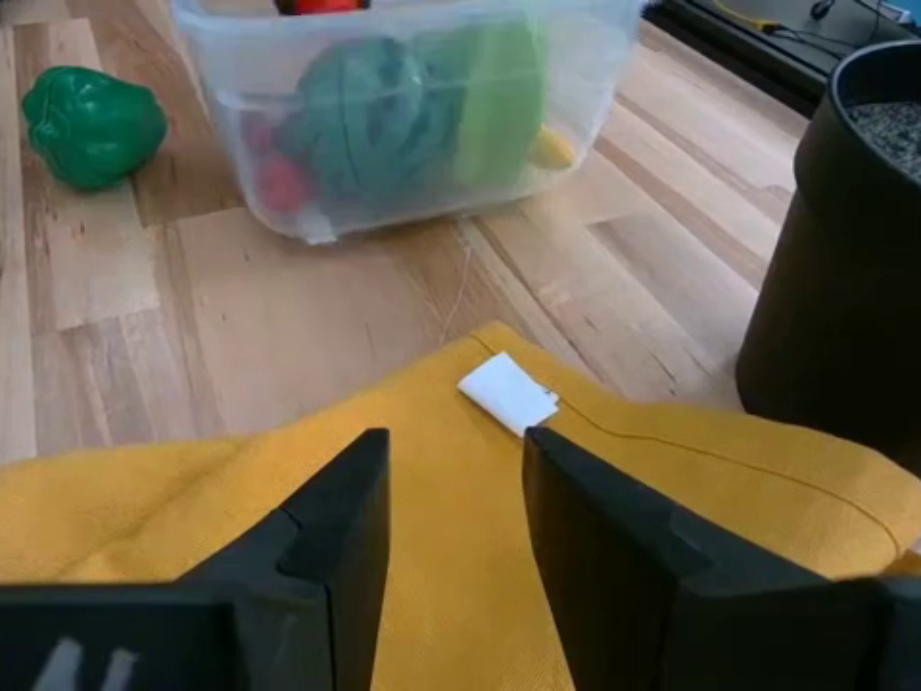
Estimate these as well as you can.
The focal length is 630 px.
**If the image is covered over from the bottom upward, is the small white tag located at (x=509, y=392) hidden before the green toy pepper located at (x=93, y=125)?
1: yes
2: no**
1: yes

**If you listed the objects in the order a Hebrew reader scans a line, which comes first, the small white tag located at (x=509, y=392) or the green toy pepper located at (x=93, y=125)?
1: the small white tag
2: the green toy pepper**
1: the small white tag

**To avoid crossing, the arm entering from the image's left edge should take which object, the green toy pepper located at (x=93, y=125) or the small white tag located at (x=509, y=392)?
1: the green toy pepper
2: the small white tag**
1: the green toy pepper

